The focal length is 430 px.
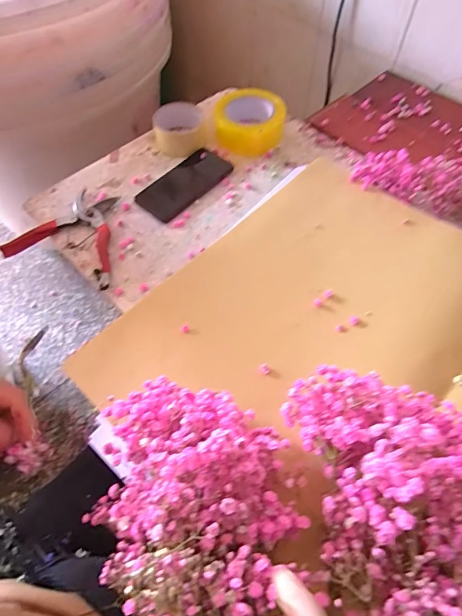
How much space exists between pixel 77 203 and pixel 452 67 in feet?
2.439

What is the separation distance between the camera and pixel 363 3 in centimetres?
85.9

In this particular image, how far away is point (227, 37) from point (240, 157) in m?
0.844

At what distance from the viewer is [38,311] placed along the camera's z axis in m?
1.287

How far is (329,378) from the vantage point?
1.286ft

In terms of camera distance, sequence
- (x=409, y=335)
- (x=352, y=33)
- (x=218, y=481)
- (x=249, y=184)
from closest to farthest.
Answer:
(x=218, y=481) → (x=409, y=335) → (x=249, y=184) → (x=352, y=33)

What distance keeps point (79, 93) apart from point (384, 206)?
2.086 ft

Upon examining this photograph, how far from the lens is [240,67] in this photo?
52.13 inches

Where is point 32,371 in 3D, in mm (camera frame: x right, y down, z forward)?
(-553, 176, 1179)

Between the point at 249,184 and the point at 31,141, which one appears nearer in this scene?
the point at 249,184

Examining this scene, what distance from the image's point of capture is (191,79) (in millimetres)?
1511

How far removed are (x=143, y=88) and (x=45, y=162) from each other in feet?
0.913

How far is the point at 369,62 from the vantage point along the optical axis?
2.988 feet

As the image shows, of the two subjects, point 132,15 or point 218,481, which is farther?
point 132,15

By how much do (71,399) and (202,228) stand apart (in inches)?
28.68

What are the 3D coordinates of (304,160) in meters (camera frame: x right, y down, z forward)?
(0.124, -0.251, 0.718)

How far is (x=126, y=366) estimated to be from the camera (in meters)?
0.503

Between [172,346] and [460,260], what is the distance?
38.8 cm

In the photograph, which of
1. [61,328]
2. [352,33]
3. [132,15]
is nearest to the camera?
[132,15]

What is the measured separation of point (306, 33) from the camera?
1007mm

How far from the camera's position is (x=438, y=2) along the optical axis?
763mm

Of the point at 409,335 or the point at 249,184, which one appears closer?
the point at 409,335

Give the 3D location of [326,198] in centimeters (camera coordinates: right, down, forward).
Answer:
(14.4, -16.5, 63.7)
